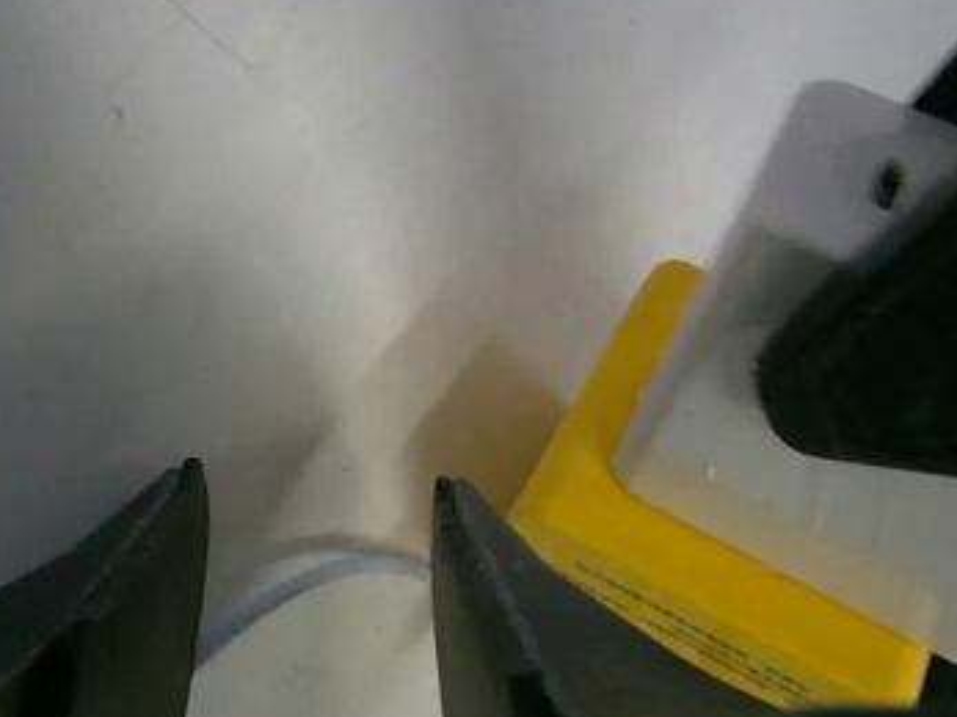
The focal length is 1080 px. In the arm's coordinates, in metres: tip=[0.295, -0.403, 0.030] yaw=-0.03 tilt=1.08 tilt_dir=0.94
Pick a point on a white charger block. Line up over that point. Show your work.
White charger block: at (950, 561)
Where the gripper would land: (237, 481)
Offset right in the picture: about 0.041 m
Offset up in the picture: about -0.004 m
Picture right, in the arm's axes = (cos(yaw), sin(yaw)) = (cos(-0.03), sin(-0.03)) = (1.000, -0.030)
Picture up, in the arm's axes = (-sin(yaw), cos(yaw)) = (0.030, 1.000)
Move = offset right * picture right + offset up * picture up = 0.041 * (1.000, -0.030) + (-0.004) * (0.030, 1.000) = (0.041, -0.005) m
Target = tip + move = (0.295, -0.403) + (0.041, -0.005) = (0.336, -0.408) m
Distance to move = sqrt(0.041^2 + (-0.005)^2) = 0.041 m
Already lined up (within 0.02 m)? 0.041 >= 0.02, so no
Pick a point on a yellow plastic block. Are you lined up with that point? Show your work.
Yellow plastic block: at (734, 616)
Where the gripper would land: (237, 481)
Offset right in the picture: about 0.036 m
Offset up in the picture: about -0.016 m
Picture right, in the arm's axes = (cos(yaw), sin(yaw)) = (cos(-0.03), sin(-0.03)) = (1.000, -0.030)
Picture up, in the arm's axes = (-sin(yaw), cos(yaw)) = (0.030, 1.000)
Move = offset right * picture right + offset up * picture up = 0.036 * (1.000, -0.030) + (-0.016) * (0.030, 1.000) = (0.036, -0.017) m
Target = tip + move = (0.295, -0.403) + (0.036, -0.017) = (0.331, -0.420) m
Distance to move = sqrt(0.036^2 + (-0.017)^2) = 0.040 m
Lined up (within 0.02 m)? 0.040 >= 0.02, so no
